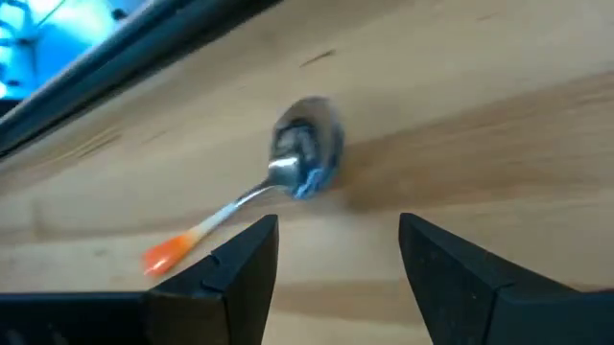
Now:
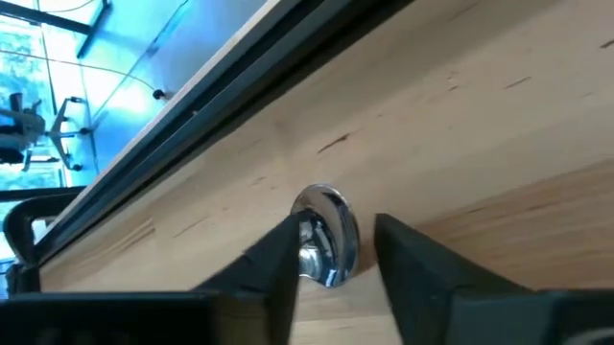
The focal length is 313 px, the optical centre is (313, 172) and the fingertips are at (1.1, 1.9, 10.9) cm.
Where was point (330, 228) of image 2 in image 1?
[318, 135]
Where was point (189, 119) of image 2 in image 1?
[169, 18]
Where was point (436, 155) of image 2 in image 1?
[412, 75]
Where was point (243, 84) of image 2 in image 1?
out of view
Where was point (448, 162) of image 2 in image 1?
[422, 81]
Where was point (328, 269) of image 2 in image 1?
[307, 172]
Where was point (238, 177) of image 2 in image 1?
[217, 86]
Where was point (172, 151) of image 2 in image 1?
[143, 55]
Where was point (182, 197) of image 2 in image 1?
[155, 104]
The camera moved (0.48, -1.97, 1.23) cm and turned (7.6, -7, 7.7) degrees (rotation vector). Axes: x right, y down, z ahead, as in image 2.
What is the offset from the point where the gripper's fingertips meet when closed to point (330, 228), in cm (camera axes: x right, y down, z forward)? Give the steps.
Match in image 1: (318, 135)
Lens distortion: small
Corrected for the turn = (318, 135) rotated by (-7.6, 7, -7.7) degrees = (354, 174)
Parallax in y = 174 - 228 = -54 px
Pixels from centre = 174 - 172 = 2 px
Depth = (focal length * move down - pixels from centre * move ahead) / parallax = (313 * (-1.97) - 2 * 1.23) / (-54) = (-616.61 - 2.46) / (-54) = -619.07 / (-54) = 11.5 cm
Right of the camera = (x - centre x) * depth / focal length = (330 - 313) * 11.5 / 313 = 0.6 cm
Down from the camera = (y - centre y) * depth / focal length = (228 - 172) * 11.5 / 313 = 2.1 cm
From the fingertips = (right, down, depth) - fingertips = (0.6, 2.1, 11.5) - (1.1, 1.9, 10.9) = (-0.5, 0.2, 0.6) cm
If I closed now, would that point be between the fingertips? yes
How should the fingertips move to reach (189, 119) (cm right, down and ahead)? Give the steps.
Match in image 1: (169, 18)
Lens distortion: small
Corrected for the turn = (169, 18) rotated by (-7.6, 7, -7.7) degrees = (204, 88)
Parallax in y = 88 - 119 = -31 px
Pixels from centre = 88 - 172 = -84 px
Depth = (focal length * move down - pixels from centre * move ahead) / parallax = (313 * (-1.97) - (-84) * 1.23) / (-31) = (-616.61 - (-103.32)) / (-31) = -513.29 / (-31) = 16.6 cm
Right of the camera = (x - centre x) * depth / focal length = (189 - 313) * 16.6 / 313 = -6.6 cm
Down from the camera = (y - centre y) * depth / focal length = (119 - 172) * 16.6 / 313 = -2.8 cm
From the fingertips = (right, down, depth) - fingertips = (-6.6, -2.8, 16.6) - (1.1, 1.9, 10.9) = (-7.7, -4.7, 5.7) cm
If I closed now, would that point be between the fingertips? no
